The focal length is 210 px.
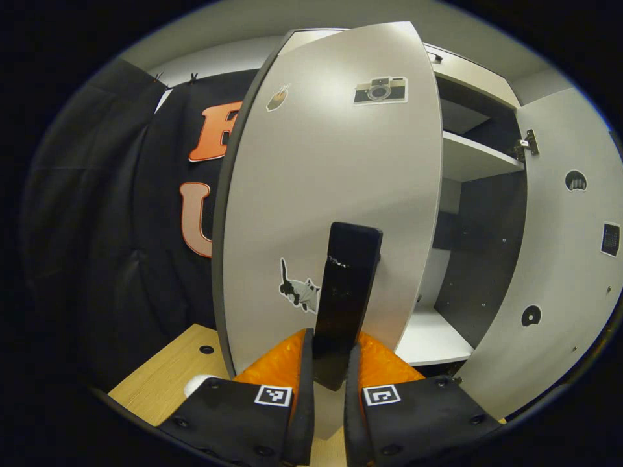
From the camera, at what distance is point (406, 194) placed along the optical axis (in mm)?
138

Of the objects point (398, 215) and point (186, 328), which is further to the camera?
point (186, 328)

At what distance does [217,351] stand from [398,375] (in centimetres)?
72.3

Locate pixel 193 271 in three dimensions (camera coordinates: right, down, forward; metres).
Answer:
(-0.469, 0.167, 0.711)

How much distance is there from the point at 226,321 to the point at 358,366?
0.212 meters

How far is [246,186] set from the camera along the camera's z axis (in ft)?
0.679

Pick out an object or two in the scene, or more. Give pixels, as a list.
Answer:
- bare cabinet shelves [475,159]

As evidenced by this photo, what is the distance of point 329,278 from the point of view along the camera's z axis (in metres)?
0.110

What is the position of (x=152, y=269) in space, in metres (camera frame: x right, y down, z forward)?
(-0.698, 0.173, 0.696)

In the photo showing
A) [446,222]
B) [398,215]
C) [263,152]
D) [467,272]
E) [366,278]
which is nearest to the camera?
[366,278]

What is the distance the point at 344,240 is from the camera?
0.105 metres

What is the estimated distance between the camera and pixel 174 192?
0.669 meters

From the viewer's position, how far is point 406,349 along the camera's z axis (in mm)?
322

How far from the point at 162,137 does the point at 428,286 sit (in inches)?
47.01

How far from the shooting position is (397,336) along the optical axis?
5.57 inches

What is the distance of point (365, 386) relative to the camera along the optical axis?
6.3cm

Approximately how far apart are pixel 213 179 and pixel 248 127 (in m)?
0.534

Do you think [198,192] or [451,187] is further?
[198,192]
